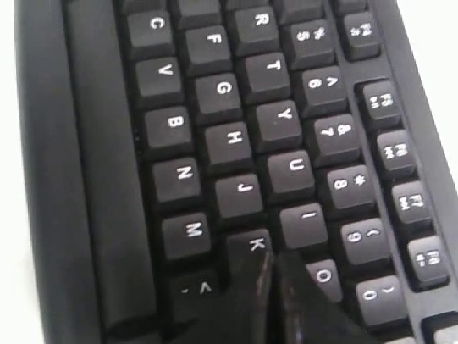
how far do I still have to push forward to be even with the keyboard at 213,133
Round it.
4 centimeters
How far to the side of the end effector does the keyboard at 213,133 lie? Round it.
2 centimeters to the left
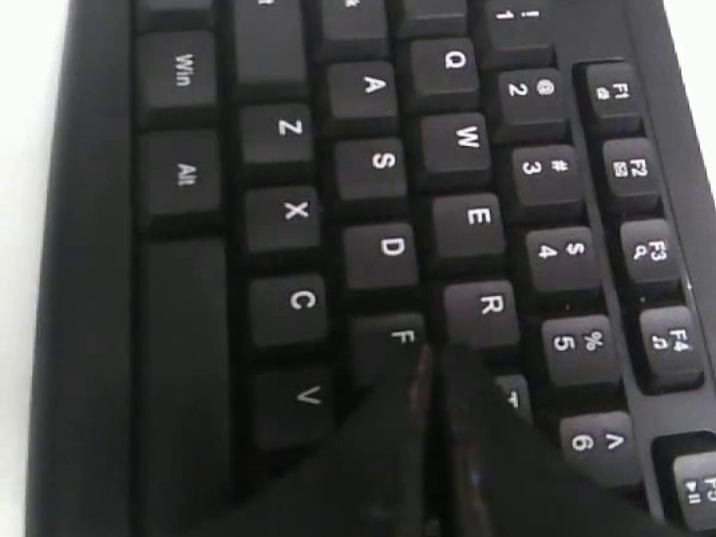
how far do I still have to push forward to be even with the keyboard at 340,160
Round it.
4 centimeters
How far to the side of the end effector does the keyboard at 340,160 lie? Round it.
2 centimeters to the left
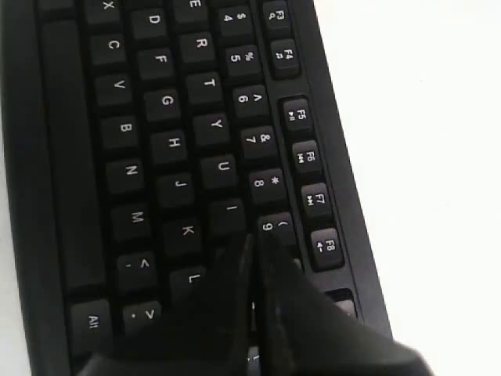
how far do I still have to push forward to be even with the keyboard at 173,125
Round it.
6 centimeters
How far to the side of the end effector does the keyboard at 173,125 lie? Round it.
3 centimeters to the left
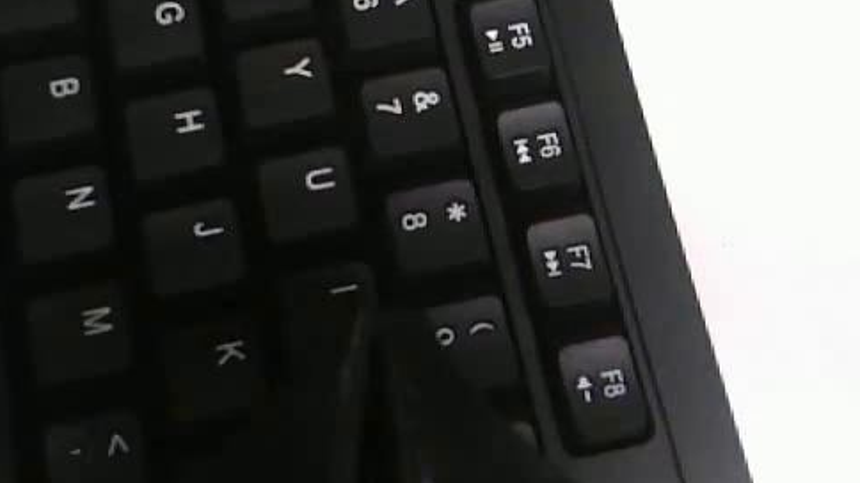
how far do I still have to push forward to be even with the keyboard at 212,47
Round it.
4 centimeters
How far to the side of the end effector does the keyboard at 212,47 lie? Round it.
3 centimeters to the left
